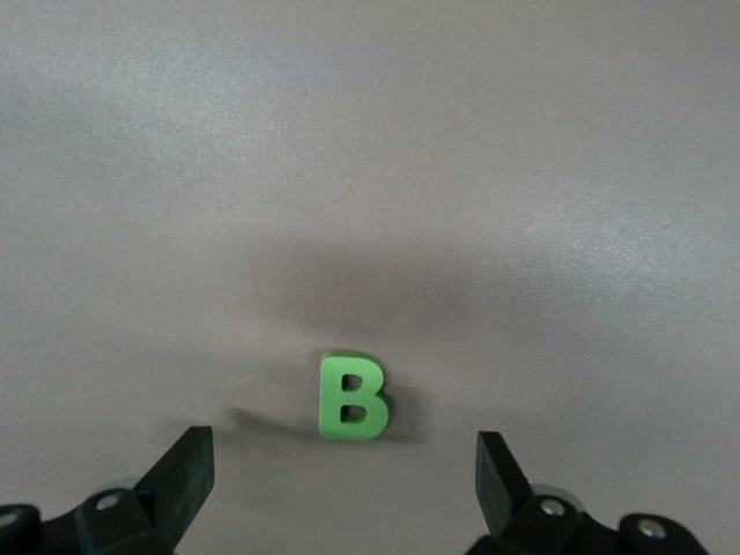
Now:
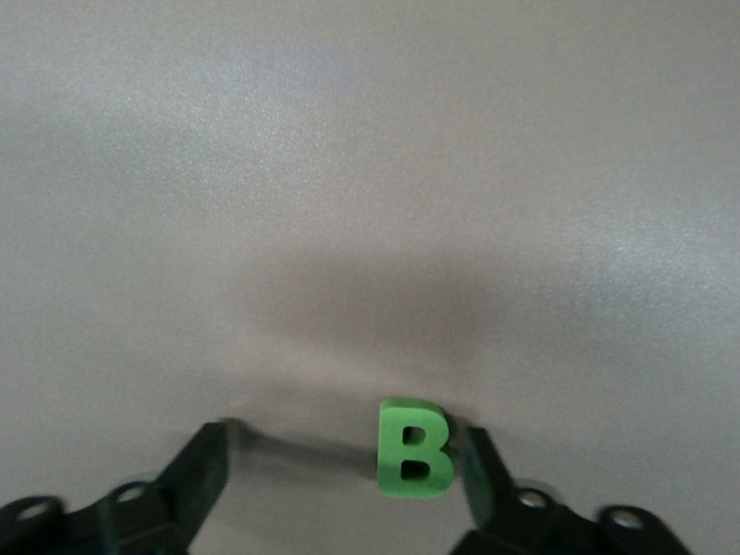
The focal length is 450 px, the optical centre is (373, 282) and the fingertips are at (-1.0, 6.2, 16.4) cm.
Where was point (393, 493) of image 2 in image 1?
[334, 435]
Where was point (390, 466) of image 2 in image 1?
[330, 410]
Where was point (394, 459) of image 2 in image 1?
[334, 404]
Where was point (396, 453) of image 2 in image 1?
[336, 398]
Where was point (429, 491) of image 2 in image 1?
[366, 433]
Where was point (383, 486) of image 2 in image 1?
[324, 428]
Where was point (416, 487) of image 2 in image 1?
[354, 429]
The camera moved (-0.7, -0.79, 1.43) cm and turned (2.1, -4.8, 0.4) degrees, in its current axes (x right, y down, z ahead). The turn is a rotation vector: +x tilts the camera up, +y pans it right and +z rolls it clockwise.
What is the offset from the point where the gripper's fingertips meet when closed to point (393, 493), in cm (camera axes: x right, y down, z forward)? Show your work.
Same point in image 1: (334, 435)
Lens distortion: small
Corrected for the turn = (334, 435) rotated by (-2.1, 4.8, -0.4) degrees = (373, 453)
Parallax in y = 453 - 493 = -40 px
Pixels from centre = 453 - 282 = 171 px
Depth = (focal length * move down - pixels from centre * move ahead) / parallax = (450 * (-0.79) - 171 * 1.43) / (-40) = (-355.5 - 244.53) / (-40) = -600.03 / (-40) = 15.0 cm
Right of the camera = (x - centre x) * depth / focal length = (393 - 373) * 15.0 / 450 = 0.7 cm
Down from the camera = (y - centre y) * depth / focal length = (493 - 282) * 15.0 / 450 = 7.0 cm
From the fingertips = (right, down, depth) - fingertips = (0.7, 7.0, 15.0) - (-1.0, 6.2, 16.4) = (1.7, 0.8, -1.4) cm
Would closing now pinch that exact spot? yes
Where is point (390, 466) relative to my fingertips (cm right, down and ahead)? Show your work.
Same point in image 1: (330, 410)
Lens distortion: small
Corrected for the turn = (330, 410) rotated by (-2.1, 4.8, -0.4) degrees = (369, 428)
Parallax in y = 428 - 466 = -38 px
Pixels from centre = 428 - 282 = 146 px
Depth = (focal length * move down - pixels from centre * move ahead) / parallax = (450 * (-0.79) - 146 * 1.43) / (-38) = (-355.5 - 208.78) / (-38) = -564.28 / (-38) = 14.8 cm
Right of the camera = (x - centre x) * depth / focal length = (390 - 373) * 14.8 / 450 = 0.6 cm
Down from the camera = (y - centre y) * depth / focal length = (466 - 282) * 14.8 / 450 = 6.1 cm
From the fingertips = (right, down, depth) - fingertips = (0.6, 6.1, 14.8) - (-1.0, 6.2, 16.4) = (1.6, -0.1, -1.6) cm
Would closing now pinch that exact spot? yes
